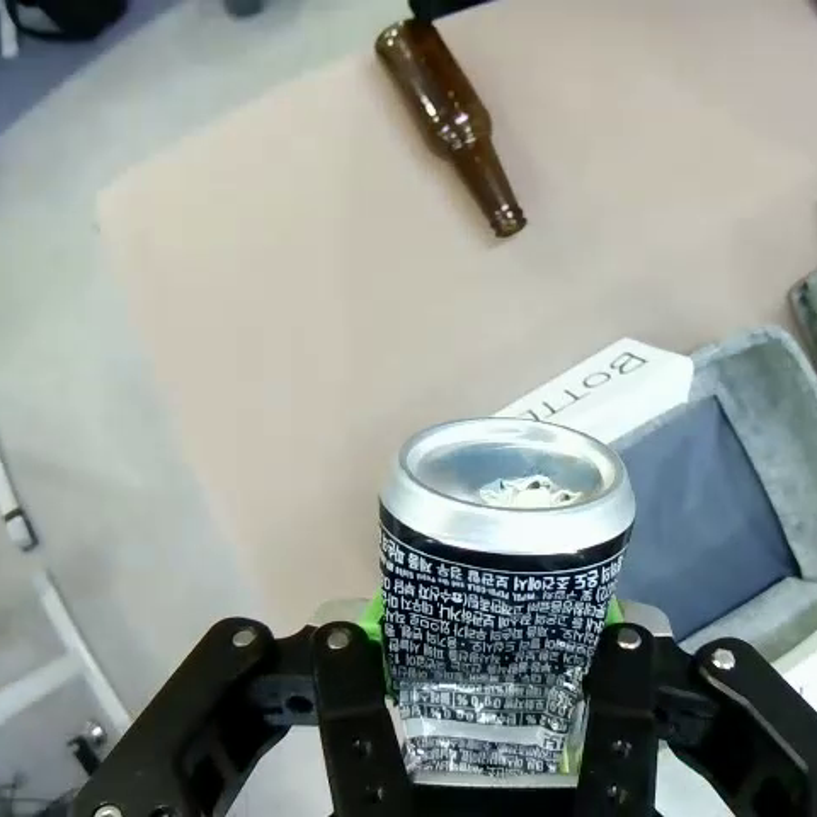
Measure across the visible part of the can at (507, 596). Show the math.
Physical size ≈ 4.0 cm
Edges: (383, 596), (611, 596)
Size in the image = 611 − 383 = 228 px
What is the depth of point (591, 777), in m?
0.08
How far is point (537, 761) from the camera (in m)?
0.11
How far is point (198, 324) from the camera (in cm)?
46.0
